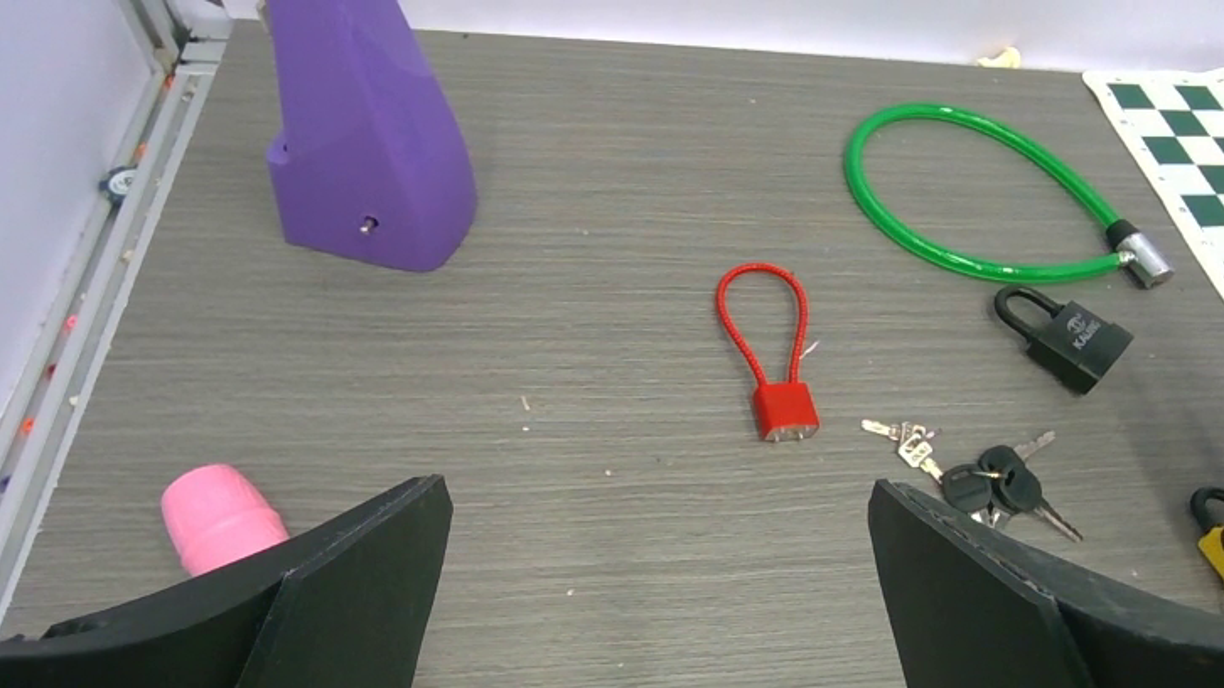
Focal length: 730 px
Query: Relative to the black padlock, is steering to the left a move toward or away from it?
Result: Away from
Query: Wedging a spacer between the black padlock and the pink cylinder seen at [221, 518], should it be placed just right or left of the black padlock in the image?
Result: Left
